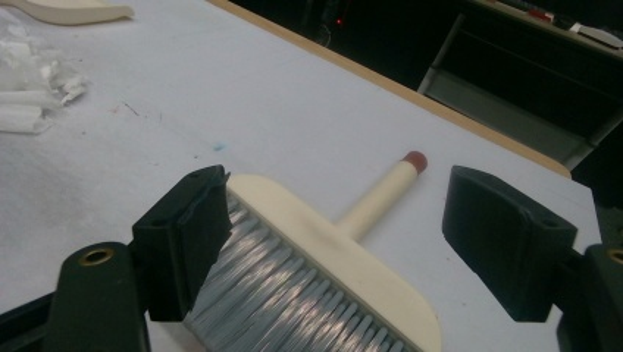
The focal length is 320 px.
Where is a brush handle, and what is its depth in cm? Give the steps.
Pixel: (376, 201)
Edge pixels: (374, 186), (393, 205)
Size in pixels = √((393 − 374)² + (205 − 186)²) = 27 px
Real size ≈ 2.2 cm
Distance from the camera = focal length × real size ÷ size in pixels = 320 × 2.2 ÷ 27 = 26.1 cm
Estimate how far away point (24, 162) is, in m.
0.207
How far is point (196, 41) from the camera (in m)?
0.409
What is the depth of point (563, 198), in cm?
34.8
